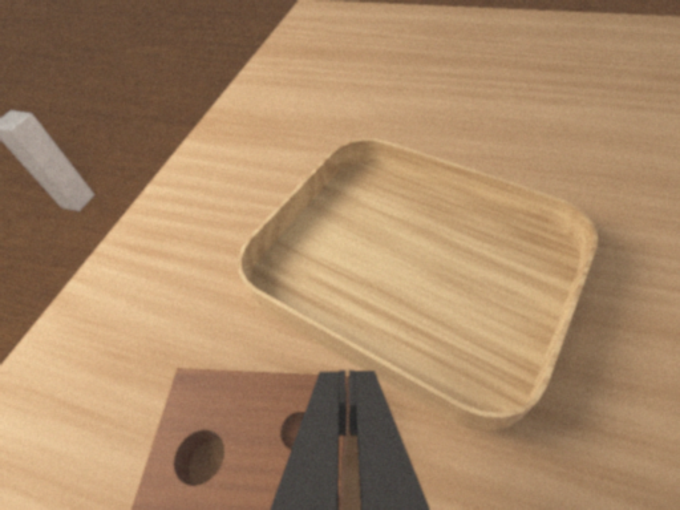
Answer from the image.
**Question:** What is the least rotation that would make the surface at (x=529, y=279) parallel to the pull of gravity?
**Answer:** 90 degrees

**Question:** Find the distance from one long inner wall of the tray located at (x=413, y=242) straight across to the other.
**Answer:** 14 centimetres

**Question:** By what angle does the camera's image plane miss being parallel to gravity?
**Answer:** 53 degrees

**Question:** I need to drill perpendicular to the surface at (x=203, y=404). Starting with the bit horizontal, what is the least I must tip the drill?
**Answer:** 90 degrees

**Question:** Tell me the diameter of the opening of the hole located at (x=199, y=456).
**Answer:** 2 centimetres

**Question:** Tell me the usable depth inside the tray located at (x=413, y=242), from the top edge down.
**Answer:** 2 centimetres

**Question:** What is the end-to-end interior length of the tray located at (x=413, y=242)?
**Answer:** 17 centimetres

